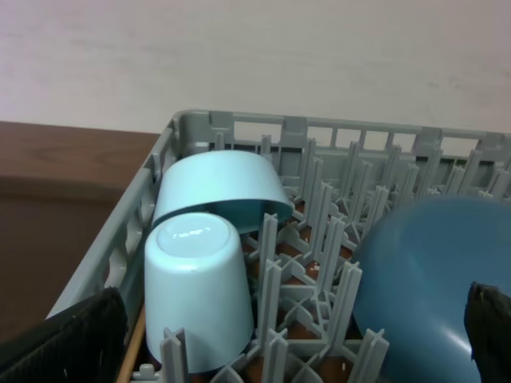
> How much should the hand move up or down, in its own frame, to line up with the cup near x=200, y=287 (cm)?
Go 6.1 cm down.
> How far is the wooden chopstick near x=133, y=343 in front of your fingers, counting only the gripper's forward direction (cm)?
Approx. 9.8 cm.
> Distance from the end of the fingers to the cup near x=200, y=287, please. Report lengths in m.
0.114 m from the fingertips.
